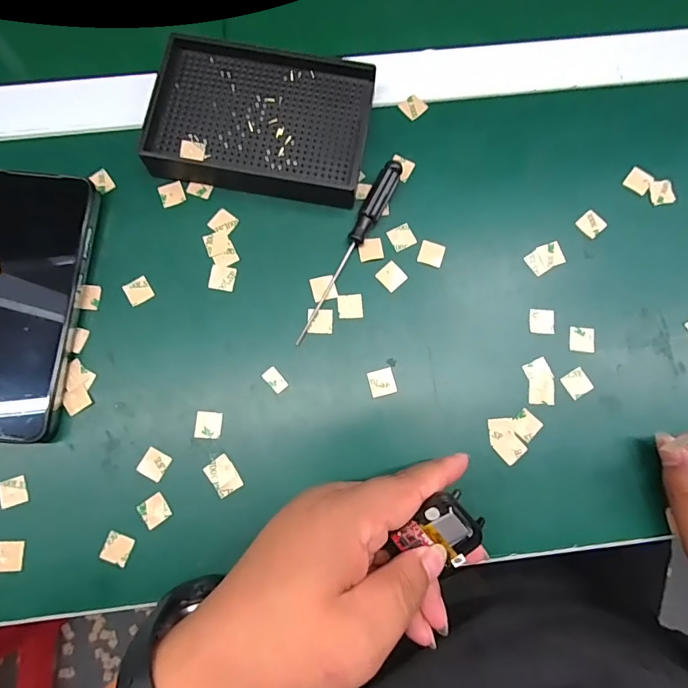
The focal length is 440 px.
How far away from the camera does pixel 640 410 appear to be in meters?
0.27

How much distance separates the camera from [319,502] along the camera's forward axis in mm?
199

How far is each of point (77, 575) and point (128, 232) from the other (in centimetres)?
20.7

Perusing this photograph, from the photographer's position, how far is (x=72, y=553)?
0.25m

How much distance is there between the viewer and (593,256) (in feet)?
0.95

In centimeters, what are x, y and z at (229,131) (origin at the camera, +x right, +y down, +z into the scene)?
(-7.4, -13.7, 28.6)

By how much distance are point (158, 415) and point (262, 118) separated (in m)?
0.20

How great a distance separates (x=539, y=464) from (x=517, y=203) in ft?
0.56

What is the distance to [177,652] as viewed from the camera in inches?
7.27

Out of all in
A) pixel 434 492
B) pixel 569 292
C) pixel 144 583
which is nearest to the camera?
pixel 434 492

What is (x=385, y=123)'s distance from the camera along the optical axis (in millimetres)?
304

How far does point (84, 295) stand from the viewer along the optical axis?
0.902 feet

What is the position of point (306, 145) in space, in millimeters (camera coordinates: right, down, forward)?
(-24, -128, 285)

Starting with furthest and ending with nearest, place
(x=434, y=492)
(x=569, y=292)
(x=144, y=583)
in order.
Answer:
(x=569, y=292) → (x=144, y=583) → (x=434, y=492)

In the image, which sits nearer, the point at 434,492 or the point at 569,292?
the point at 434,492

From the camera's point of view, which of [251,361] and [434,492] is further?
[251,361]

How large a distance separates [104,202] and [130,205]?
0.054ft

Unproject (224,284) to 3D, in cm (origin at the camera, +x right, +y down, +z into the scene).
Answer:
(-7.6, -3.8, 28.1)

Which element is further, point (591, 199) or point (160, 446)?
point (591, 199)

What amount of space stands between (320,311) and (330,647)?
175 mm

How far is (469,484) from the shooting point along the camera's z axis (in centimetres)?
26.0

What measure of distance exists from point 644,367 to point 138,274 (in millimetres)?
325

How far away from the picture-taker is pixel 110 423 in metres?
0.26
